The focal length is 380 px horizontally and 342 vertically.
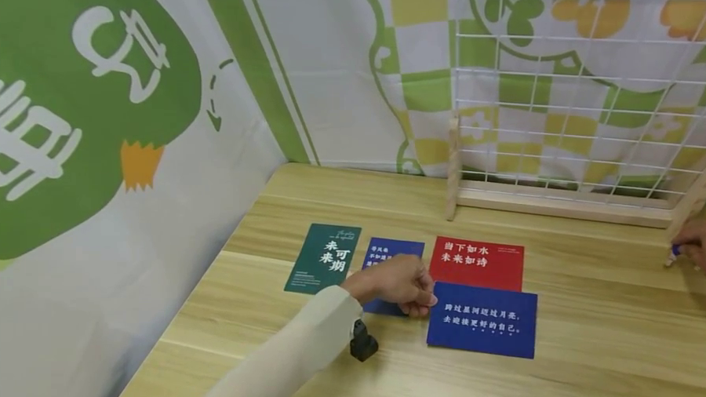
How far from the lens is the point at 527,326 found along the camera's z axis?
48.6 centimetres

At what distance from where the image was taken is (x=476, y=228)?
62.7cm

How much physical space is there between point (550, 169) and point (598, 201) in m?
0.096

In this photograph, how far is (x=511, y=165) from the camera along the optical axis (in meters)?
0.647

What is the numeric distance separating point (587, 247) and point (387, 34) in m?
0.465

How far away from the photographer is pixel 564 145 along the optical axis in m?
0.554

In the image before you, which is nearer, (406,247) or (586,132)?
(586,132)

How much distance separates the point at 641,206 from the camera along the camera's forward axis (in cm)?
55.4

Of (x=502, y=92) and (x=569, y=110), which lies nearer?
(x=569, y=110)

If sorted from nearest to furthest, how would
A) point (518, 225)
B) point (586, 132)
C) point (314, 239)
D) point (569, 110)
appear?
point (569, 110)
point (586, 132)
point (518, 225)
point (314, 239)

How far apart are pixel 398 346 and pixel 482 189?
12.48 inches

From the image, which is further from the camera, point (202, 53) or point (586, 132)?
point (202, 53)

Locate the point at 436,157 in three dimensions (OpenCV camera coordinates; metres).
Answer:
(0.153, -0.082, 0.686)

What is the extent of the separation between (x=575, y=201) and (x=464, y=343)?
31.9 centimetres

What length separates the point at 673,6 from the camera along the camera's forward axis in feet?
1.165

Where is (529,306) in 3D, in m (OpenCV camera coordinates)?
(0.240, 0.165, 0.493)

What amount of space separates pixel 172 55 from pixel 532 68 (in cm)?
50.3

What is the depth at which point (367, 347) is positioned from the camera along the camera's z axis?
0.461 metres

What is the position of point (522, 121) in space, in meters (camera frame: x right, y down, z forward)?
(0.262, -0.133, 0.566)

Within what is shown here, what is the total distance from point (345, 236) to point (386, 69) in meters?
0.309

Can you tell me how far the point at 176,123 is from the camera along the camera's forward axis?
60.5cm

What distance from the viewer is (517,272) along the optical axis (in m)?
0.556

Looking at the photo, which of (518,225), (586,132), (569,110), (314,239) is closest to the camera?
(569,110)
